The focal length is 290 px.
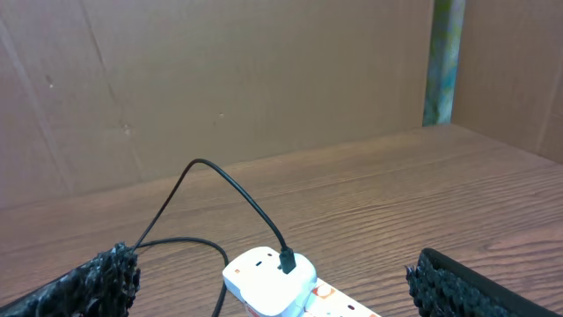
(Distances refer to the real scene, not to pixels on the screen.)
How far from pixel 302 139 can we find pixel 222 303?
39.7 centimetres

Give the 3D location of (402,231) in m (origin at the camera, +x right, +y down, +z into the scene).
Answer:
(0.160, 0.095, 0.368)

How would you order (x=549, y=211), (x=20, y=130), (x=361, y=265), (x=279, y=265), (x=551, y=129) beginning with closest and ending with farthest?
(x=279, y=265)
(x=361, y=265)
(x=549, y=211)
(x=551, y=129)
(x=20, y=130)

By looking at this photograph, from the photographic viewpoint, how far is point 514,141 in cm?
54.9

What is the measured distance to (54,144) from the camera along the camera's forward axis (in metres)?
0.547

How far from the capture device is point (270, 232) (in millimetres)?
405

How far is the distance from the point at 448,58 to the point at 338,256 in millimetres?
535

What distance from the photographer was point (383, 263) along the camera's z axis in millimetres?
324

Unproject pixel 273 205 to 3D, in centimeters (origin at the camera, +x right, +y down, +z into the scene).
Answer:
(-1.0, 7.8, 46.5)

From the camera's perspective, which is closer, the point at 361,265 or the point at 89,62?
the point at 361,265

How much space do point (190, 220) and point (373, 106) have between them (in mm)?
450

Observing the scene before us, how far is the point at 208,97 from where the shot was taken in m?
0.567

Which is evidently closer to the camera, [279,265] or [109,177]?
[279,265]

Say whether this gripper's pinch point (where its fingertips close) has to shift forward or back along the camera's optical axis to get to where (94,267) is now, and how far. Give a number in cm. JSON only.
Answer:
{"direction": "back", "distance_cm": 1.9}

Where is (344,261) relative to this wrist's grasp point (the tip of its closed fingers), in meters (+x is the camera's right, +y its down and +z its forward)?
(0.077, 0.088, 0.240)

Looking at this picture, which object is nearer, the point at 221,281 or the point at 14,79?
the point at 221,281

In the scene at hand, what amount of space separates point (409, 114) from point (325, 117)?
0.205m

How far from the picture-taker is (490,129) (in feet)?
1.935

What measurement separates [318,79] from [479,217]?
0.374 meters

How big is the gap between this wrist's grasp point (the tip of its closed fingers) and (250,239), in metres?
0.316

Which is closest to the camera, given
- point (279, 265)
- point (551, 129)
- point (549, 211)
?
point (279, 265)

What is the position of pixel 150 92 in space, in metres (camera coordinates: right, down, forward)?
(-0.246, -0.124, 0.545)

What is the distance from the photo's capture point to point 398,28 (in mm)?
585

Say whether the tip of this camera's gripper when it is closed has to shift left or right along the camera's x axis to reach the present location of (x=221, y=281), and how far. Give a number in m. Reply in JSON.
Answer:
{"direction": "left", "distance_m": 0.068}

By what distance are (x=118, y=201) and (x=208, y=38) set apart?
35.9 centimetres

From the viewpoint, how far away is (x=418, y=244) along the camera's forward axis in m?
0.344

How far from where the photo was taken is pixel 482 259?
0.311 meters
